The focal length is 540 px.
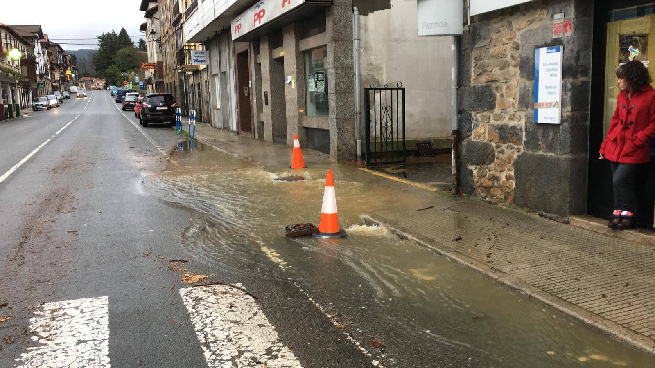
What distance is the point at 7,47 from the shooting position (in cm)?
5972

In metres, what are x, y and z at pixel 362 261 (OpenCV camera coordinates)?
(0.36, 0.81, 5.57)

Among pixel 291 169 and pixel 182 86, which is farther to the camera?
pixel 182 86

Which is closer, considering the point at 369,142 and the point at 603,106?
the point at 603,106

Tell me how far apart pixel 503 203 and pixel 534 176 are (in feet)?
2.49

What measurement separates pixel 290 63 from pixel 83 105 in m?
63.6

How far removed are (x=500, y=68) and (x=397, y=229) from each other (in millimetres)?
2825

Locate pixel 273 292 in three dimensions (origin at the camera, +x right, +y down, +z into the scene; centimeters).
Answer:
(-48, 95, 472)

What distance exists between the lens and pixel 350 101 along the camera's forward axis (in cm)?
1299

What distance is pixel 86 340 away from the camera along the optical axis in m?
3.79

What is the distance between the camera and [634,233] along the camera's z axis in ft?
18.7

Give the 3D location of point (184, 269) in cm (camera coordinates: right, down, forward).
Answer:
(-143, 86, 535)

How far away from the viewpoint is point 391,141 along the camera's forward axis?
12484mm

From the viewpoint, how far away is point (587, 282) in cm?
464

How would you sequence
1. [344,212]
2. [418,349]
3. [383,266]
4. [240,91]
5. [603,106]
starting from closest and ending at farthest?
[418,349] < [383,266] < [603,106] < [344,212] < [240,91]

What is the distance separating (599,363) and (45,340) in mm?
3747

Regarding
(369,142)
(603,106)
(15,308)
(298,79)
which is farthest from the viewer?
(298,79)

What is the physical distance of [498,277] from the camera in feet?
15.9

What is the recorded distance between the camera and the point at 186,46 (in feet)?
116

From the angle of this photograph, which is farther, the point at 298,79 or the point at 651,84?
the point at 298,79

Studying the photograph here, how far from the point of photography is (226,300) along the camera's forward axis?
4512 mm

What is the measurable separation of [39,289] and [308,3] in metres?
9.40

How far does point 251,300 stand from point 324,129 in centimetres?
1054
